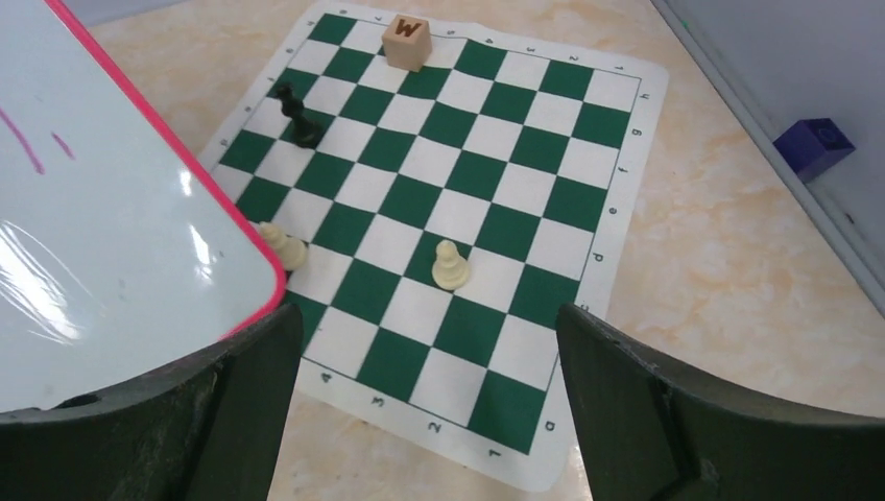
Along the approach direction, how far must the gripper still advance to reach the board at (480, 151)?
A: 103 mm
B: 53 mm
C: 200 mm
C
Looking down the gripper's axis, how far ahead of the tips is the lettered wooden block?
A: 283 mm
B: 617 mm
A
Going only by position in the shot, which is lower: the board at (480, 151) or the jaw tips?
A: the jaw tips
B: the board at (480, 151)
A
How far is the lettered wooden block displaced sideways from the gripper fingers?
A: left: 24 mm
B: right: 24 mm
A
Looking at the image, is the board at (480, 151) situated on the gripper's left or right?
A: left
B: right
B
